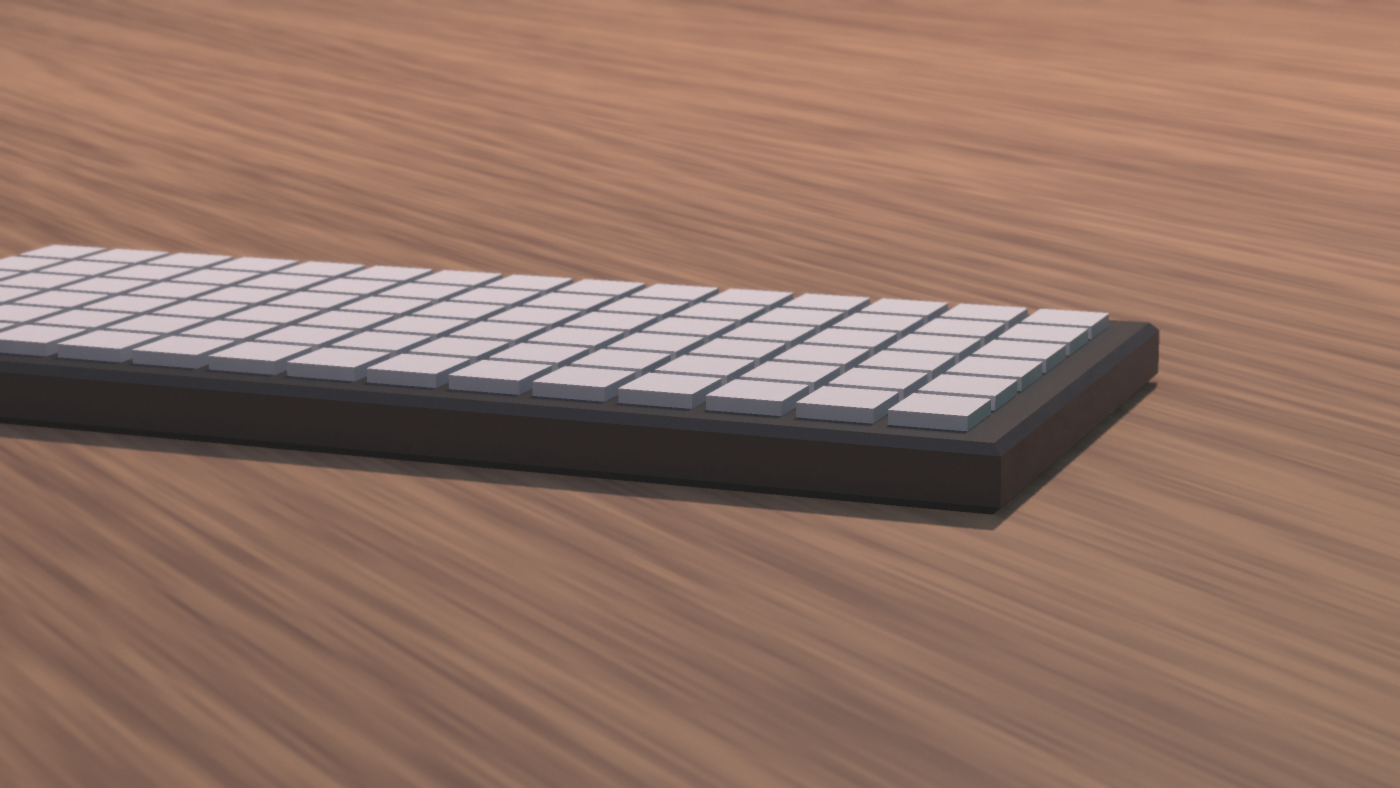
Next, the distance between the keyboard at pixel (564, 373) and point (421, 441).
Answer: Measured in 3D, the distance from the keyboard at pixel (564, 373) to point (421, 441) is 0.033 meters.
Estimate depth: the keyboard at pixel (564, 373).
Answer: The camera's distance to the keyboard at pixel (564, 373) comes out to 0.598 meters.
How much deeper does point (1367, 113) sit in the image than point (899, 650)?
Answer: From the viewpoint, point (1367, 113) is farther than point (899, 650) by approximately 0.682 meters.
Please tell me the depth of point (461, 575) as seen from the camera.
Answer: The range from the camera to point (461, 575) is 0.513 meters.
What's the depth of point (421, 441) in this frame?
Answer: Looking through the camera, point (421, 441) is about 0.592 meters away.
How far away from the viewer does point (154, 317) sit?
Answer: Point (154, 317) has a depth from the camera of 0.661 meters.
